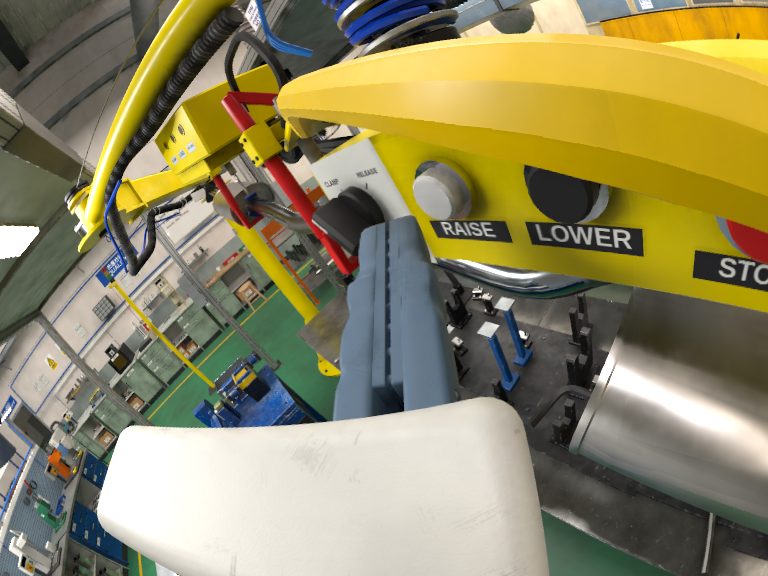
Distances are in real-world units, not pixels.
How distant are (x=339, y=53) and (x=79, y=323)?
646.7cm

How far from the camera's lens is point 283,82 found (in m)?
0.322

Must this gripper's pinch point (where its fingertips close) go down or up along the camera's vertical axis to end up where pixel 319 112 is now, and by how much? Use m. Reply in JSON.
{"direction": "up", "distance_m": 0.054}

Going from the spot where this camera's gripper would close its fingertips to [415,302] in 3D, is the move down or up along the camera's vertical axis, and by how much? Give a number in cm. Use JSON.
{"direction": "down", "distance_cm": 2.4}

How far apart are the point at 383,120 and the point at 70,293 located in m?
7.165

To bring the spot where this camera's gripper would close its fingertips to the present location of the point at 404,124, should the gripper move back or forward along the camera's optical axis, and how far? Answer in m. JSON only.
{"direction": "back", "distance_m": 0.066}

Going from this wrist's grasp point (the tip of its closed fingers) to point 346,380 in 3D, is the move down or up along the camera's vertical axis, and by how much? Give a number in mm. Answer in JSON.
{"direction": "down", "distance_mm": 43}

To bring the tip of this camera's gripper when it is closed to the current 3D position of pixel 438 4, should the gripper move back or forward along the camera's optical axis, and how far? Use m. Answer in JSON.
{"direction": "forward", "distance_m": 0.110}

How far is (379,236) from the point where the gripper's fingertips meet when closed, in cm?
1.5

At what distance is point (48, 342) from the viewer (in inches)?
146.50

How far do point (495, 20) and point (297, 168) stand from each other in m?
4.866

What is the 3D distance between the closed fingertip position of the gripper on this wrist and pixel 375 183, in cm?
6.2

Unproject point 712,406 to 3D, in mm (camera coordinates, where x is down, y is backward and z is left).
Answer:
(100, -151, -277)

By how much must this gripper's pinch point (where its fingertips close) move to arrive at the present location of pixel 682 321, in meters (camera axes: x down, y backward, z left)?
(0.053, -0.080, -0.289)

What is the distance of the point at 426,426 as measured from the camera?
51 mm

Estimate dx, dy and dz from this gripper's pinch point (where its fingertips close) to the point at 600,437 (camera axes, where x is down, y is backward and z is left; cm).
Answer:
(15.3, -8.1, -18.8)

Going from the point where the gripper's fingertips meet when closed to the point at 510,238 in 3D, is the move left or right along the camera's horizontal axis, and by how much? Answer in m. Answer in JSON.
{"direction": "right", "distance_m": 0.052}

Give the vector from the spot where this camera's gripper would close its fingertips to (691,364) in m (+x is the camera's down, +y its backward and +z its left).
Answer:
(0.088, -0.049, -0.271)

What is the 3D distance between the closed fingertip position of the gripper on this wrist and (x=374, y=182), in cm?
6.3

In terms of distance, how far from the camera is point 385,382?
74 mm
